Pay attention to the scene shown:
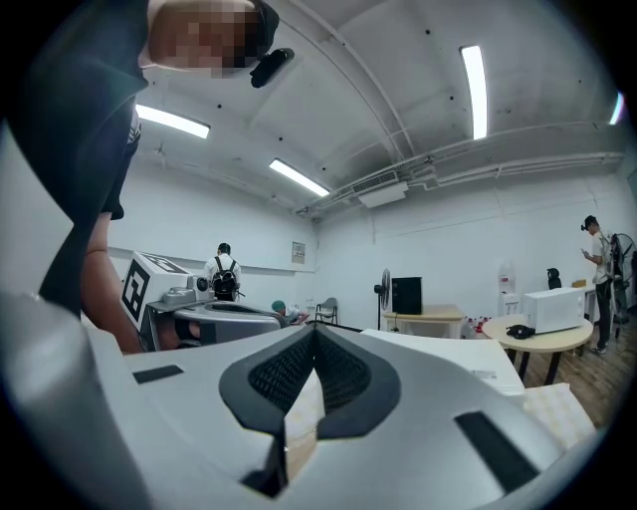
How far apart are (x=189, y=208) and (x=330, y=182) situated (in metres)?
3.008

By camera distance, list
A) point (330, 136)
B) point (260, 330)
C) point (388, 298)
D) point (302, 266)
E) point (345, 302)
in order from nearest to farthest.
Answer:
point (260, 330) < point (330, 136) < point (388, 298) < point (345, 302) < point (302, 266)

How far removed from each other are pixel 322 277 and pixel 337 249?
0.880 metres

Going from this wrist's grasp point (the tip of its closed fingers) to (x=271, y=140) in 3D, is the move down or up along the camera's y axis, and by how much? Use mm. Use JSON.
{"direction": "up", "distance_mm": 1948}

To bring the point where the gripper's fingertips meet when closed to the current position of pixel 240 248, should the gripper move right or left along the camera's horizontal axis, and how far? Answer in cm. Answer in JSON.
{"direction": "left", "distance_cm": 161.4}

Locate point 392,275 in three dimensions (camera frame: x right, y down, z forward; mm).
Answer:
(1526, 461, 2889)

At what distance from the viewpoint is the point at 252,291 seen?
3.031 metres

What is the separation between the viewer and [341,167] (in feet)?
9.341

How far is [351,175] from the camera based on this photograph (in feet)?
10.083

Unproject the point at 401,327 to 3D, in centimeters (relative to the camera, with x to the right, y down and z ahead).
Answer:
(165.5, 147.6, 259.3)

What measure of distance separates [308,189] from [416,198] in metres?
2.460

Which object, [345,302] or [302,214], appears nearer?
[345,302]

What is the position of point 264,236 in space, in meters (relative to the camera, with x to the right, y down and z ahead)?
(-1.247, -0.379, 3.341)

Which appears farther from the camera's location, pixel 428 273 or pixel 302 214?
pixel 302 214

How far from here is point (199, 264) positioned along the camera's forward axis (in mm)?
2347

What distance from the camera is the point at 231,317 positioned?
4.72 inches

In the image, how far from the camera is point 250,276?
3049 millimetres

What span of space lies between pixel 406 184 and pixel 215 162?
358.8 cm

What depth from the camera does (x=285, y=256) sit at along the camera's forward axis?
12.088ft

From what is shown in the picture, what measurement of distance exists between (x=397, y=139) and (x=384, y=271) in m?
2.356

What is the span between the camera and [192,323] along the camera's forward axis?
4.05 inches

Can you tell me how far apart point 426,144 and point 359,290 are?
3.316 m

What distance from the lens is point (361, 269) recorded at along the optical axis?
11.119ft

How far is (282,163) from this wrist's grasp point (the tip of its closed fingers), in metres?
2.373

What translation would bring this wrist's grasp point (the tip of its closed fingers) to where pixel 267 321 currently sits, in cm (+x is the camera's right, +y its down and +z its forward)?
(-4.1, 1.1, 2.3)

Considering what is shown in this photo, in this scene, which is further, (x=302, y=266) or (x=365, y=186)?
(x=302, y=266)

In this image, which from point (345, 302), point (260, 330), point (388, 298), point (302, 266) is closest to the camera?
point (260, 330)
